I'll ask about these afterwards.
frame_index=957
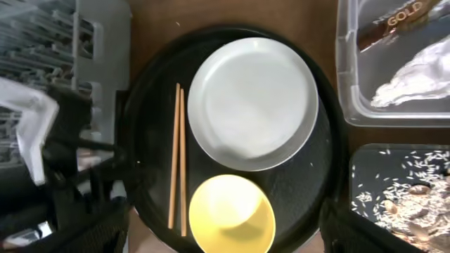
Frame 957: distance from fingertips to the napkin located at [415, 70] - 272 mm.
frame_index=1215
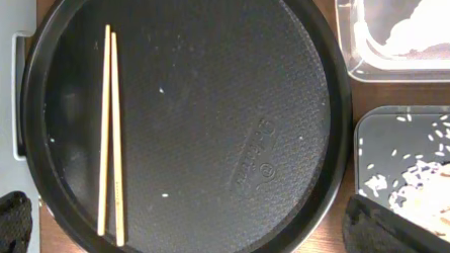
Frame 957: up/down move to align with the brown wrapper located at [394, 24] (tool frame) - 69 mm up.
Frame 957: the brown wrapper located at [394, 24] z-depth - 246 mm.
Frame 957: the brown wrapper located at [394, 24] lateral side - Right.
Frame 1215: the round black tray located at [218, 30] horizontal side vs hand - Right.
